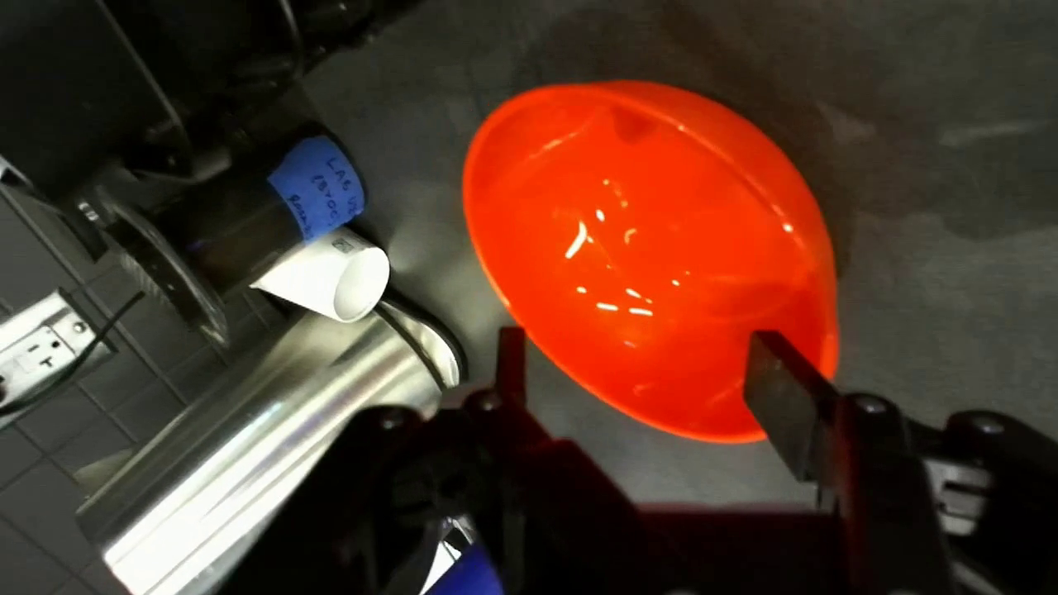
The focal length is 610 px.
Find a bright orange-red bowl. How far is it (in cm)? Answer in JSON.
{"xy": [620, 231], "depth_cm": 24.5}
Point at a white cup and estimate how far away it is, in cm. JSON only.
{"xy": [330, 277], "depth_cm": 39.4}
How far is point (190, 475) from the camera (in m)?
0.386
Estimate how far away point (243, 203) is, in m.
0.329
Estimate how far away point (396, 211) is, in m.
0.375
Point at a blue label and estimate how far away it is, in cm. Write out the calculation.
Pixel: (317, 188)
Opposite edges: (294, 146), (342, 225)
Span in pixels = √((342 - 294)² + (225 - 146)²) = 92 px
True span ≈ 5.3 cm
Distance from the camera = focal length × true span / span in pixels = 610 × 5.3 / 92 = 35.1 cm
